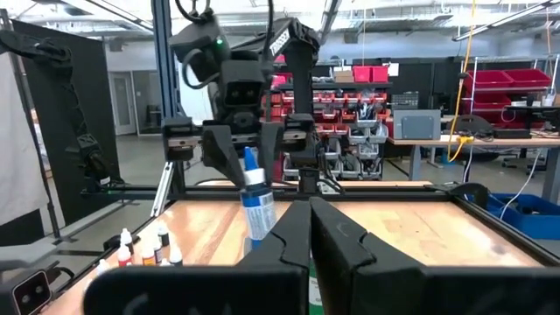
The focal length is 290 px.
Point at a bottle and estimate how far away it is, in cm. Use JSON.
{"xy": [257, 201], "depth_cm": 30.2}
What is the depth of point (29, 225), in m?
2.061
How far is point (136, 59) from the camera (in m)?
4.652
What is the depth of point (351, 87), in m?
2.201
